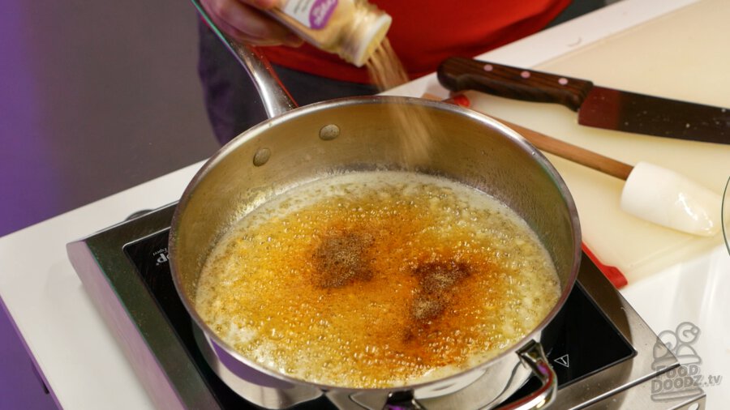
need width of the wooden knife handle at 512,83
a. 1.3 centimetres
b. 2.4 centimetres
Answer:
b
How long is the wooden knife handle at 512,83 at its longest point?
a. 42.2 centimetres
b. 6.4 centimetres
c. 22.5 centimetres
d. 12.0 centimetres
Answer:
d
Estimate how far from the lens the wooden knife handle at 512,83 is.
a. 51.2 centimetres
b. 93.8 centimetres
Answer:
b
